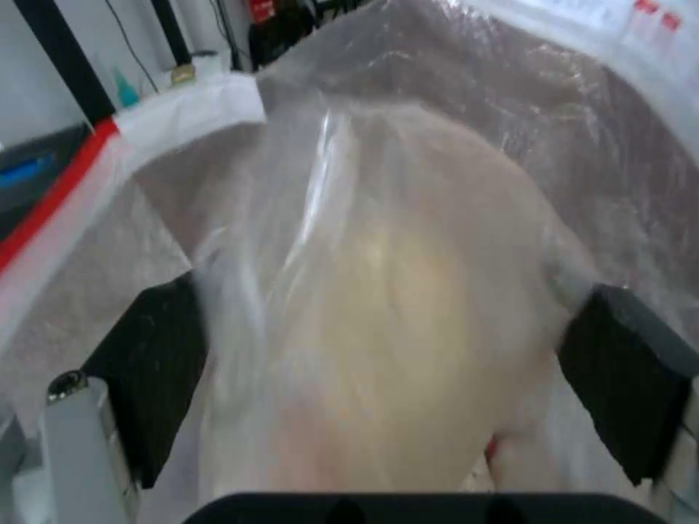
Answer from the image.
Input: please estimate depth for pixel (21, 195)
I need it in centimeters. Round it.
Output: Close to 53 centimeters.
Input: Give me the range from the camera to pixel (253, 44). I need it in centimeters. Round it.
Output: Roughly 202 centimeters.
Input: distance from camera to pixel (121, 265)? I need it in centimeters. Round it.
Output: 24 centimeters.
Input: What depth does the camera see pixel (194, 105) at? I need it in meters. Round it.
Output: Approximately 0.24 meters.
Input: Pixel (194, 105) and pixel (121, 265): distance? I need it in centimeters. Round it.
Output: roughly 10 centimeters
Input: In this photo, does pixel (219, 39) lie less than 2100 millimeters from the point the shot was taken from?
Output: Yes
